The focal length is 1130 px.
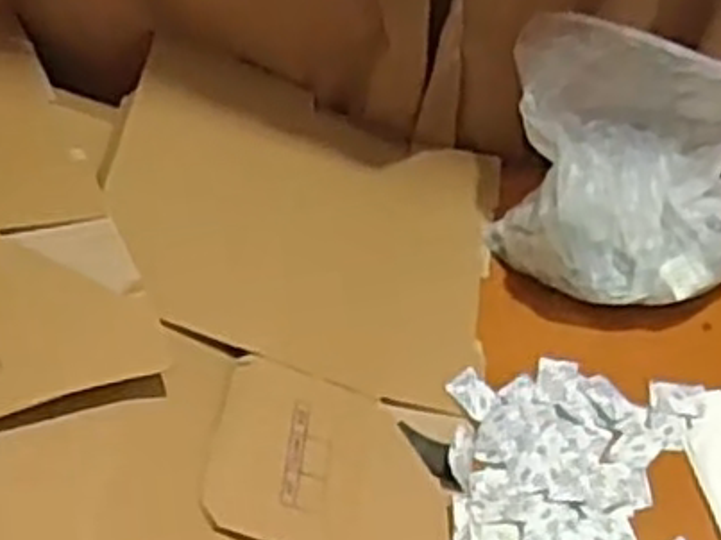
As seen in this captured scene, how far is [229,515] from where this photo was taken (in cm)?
73.8

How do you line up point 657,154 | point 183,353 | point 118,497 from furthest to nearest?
point 657,154 → point 183,353 → point 118,497

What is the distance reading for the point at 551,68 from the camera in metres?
0.865

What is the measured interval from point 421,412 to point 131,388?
8.60 inches

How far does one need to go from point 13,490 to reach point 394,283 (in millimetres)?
340

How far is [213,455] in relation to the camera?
75.3cm

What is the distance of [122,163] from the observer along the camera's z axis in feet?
2.792

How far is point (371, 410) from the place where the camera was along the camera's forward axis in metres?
0.819

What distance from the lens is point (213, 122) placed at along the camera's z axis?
912 mm

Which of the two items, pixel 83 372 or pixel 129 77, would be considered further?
pixel 129 77

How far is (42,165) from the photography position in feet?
2.727

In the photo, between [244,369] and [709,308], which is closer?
[244,369]

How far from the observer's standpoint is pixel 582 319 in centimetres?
91.1

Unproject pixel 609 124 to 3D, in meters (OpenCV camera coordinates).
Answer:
(0.196, -0.114, 0.907)

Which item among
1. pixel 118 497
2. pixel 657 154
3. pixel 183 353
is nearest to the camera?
pixel 118 497

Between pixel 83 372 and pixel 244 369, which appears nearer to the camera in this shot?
pixel 83 372

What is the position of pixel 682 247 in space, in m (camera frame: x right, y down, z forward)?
(0.246, -0.016, 0.871)

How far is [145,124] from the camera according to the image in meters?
0.883

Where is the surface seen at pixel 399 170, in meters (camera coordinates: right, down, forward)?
(0.033, -0.082, 0.962)

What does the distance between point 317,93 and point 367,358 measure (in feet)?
0.836

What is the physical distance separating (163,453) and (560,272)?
13.37 inches

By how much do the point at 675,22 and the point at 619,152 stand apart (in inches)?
4.04

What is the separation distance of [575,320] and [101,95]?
1.375 ft
